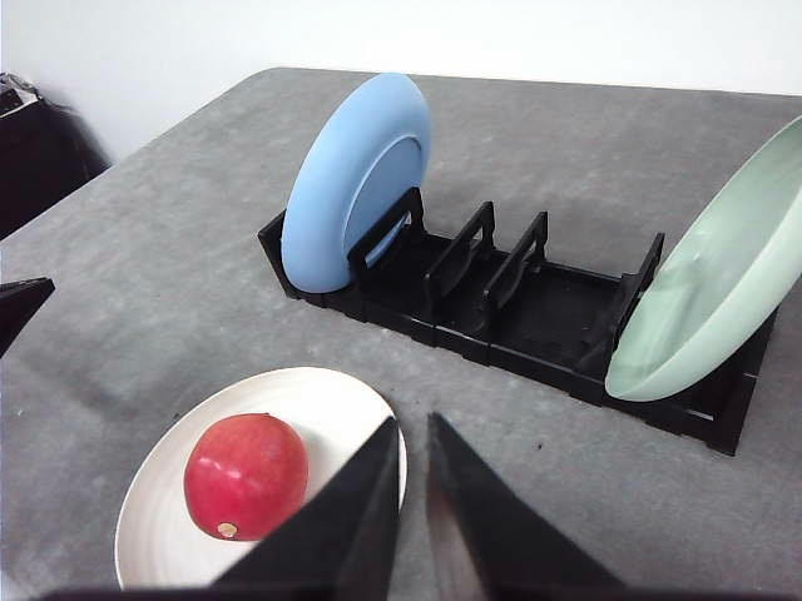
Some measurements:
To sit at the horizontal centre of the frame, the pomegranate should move right.
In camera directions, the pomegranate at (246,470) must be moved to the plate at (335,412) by 0.04 meters to the right, 0.02 meters up and 0.10 meters forward.
